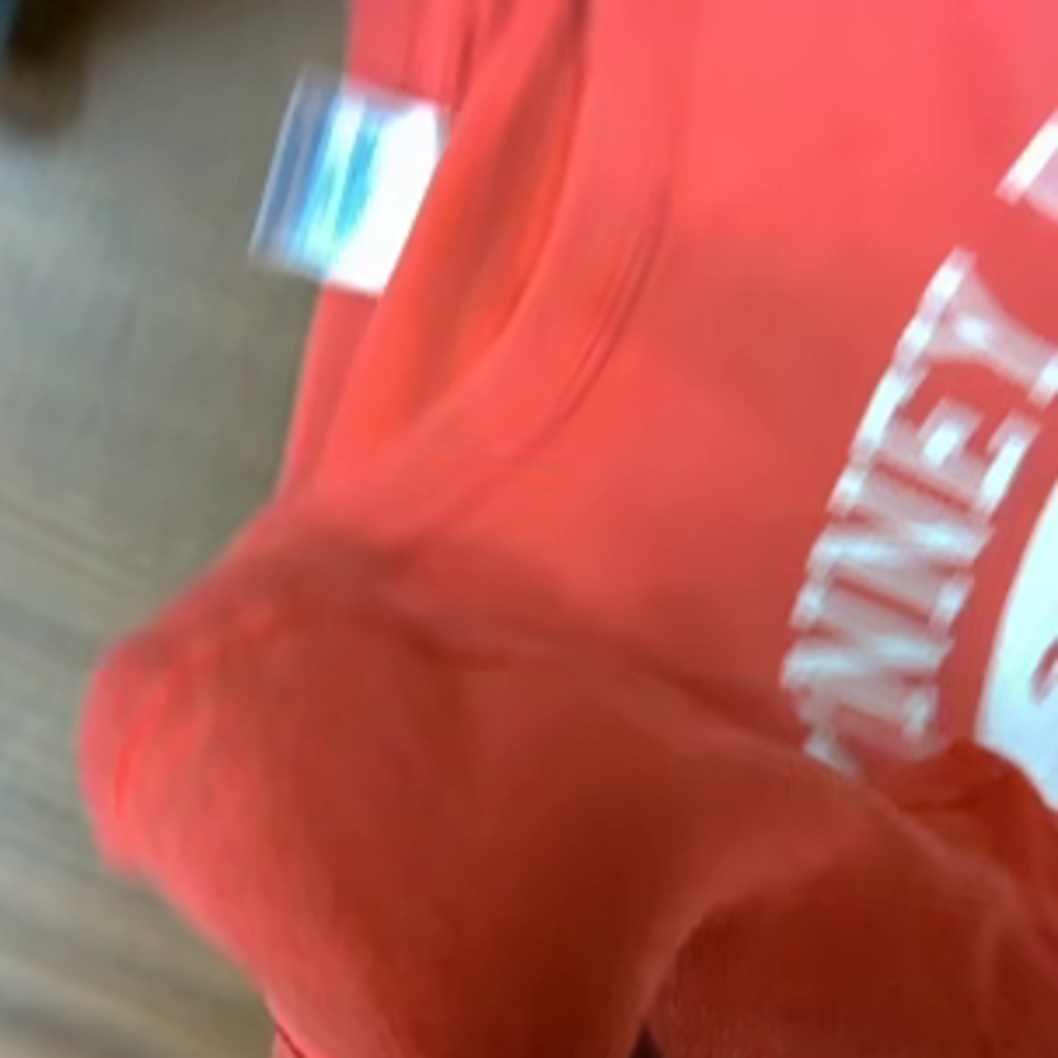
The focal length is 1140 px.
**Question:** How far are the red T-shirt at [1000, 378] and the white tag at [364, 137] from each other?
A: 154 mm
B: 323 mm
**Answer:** A

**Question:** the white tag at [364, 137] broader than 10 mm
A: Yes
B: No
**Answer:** A

